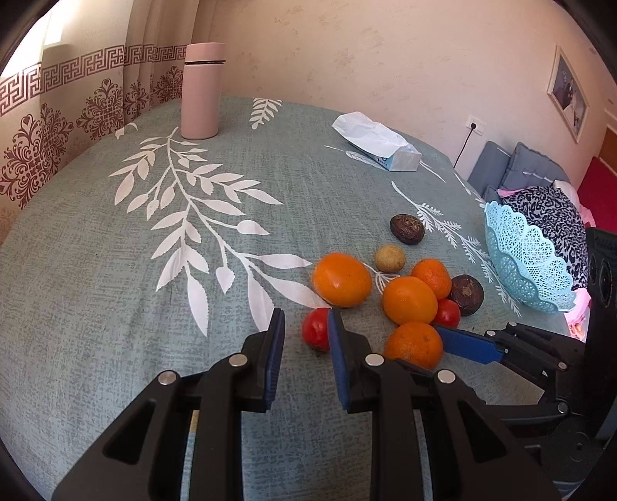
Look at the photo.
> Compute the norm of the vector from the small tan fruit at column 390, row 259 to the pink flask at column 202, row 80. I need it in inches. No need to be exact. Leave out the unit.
13
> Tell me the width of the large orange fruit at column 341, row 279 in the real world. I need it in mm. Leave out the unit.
40
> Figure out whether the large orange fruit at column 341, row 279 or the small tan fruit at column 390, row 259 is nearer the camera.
large orange fruit
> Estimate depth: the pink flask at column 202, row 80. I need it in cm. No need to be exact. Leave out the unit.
25
